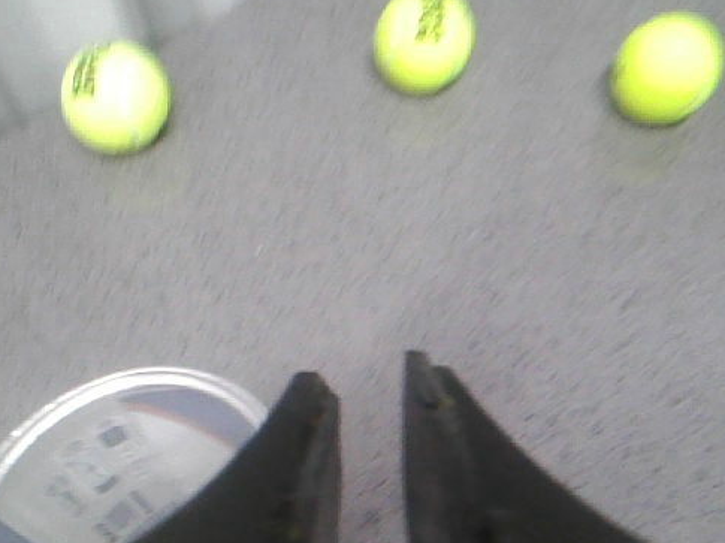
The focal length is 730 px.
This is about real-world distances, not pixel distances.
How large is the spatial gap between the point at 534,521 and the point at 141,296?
40.6cm

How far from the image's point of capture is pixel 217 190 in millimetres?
500

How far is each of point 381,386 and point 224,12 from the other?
37.5cm

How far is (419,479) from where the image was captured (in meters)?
0.116

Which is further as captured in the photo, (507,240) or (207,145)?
(207,145)

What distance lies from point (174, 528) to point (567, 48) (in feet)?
1.828

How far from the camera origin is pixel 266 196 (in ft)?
1.625

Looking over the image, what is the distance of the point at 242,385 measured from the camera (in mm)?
417

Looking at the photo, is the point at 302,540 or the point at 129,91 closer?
the point at 302,540

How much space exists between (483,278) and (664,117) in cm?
17.5

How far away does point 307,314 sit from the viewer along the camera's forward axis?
0.441 meters

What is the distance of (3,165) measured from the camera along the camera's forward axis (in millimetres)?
524

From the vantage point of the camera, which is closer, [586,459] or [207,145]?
[586,459]

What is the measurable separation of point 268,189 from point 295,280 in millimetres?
79

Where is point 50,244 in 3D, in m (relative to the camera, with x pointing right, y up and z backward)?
(-0.204, 0.018, -0.482)

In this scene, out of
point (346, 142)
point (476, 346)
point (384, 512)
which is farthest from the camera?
point (346, 142)

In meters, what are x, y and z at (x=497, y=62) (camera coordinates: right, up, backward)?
(0.103, 0.161, -0.559)

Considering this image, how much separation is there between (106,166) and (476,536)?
485mm

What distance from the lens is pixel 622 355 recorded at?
41.3cm

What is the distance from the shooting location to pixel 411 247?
464 mm

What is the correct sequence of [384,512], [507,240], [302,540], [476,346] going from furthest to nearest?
[507,240]
[476,346]
[384,512]
[302,540]

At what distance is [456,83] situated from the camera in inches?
21.56

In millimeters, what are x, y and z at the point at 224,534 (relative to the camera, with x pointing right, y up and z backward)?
(-13, -25, -72)
